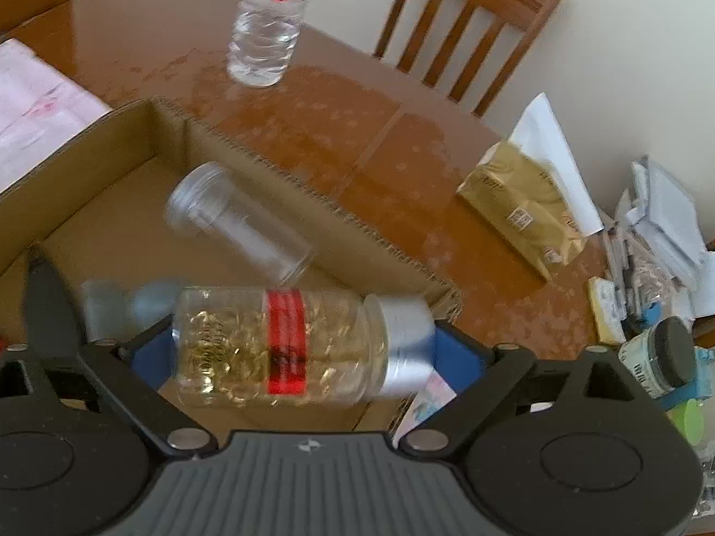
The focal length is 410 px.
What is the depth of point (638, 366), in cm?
26.9
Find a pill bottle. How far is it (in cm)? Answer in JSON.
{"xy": [279, 345], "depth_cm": 11.2}
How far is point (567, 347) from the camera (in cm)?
31.1
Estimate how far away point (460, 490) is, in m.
0.044
